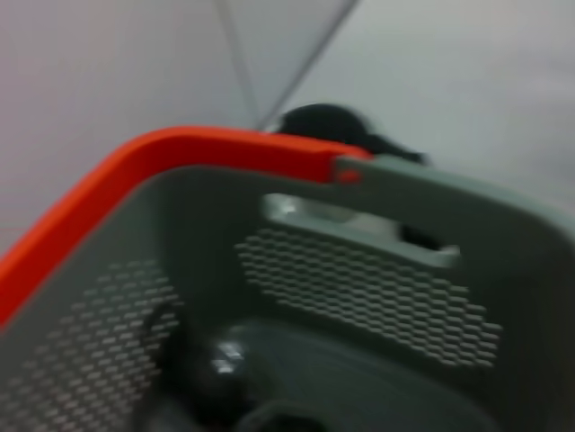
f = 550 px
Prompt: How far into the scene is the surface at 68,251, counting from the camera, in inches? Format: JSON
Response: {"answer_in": 12.1}

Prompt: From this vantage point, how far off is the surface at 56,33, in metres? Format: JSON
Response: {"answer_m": 0.364}

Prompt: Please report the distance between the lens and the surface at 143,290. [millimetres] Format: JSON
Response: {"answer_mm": 368}

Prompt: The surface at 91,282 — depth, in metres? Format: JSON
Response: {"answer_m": 0.327}

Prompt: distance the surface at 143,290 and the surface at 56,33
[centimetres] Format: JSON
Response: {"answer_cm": 17.9}

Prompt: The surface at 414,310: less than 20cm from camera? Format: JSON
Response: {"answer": false}

